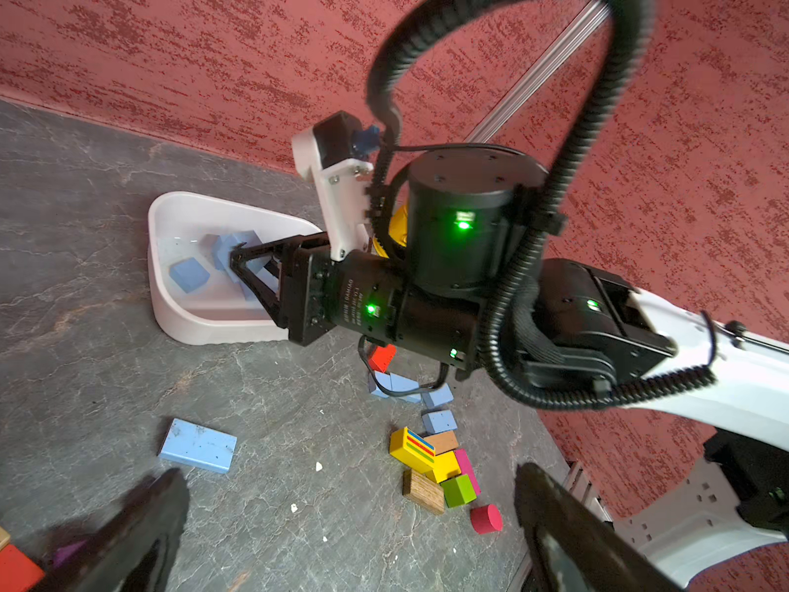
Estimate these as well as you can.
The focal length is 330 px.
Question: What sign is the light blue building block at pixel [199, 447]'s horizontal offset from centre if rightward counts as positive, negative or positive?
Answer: negative

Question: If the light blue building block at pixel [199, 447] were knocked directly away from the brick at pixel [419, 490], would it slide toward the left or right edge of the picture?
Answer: left

